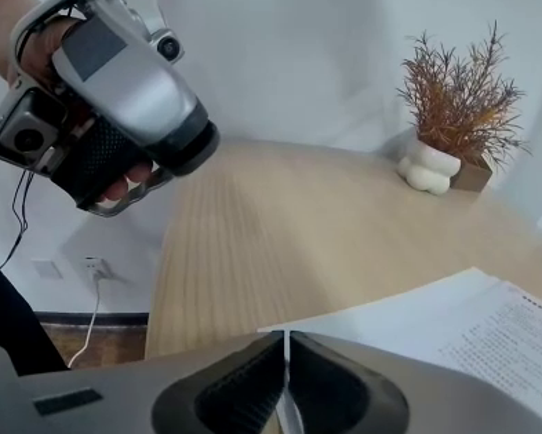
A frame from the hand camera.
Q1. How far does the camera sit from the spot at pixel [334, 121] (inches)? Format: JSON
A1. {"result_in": 16.8}

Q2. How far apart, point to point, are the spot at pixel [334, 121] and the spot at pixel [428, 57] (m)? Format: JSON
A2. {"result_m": 0.224}

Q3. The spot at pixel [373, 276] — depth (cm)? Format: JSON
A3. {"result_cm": 15.4}

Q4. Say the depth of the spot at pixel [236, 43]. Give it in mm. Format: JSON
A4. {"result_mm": 305}

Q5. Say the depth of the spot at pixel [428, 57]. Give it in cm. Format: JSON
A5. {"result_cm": 23.5}

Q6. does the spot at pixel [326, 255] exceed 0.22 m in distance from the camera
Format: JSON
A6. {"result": false}

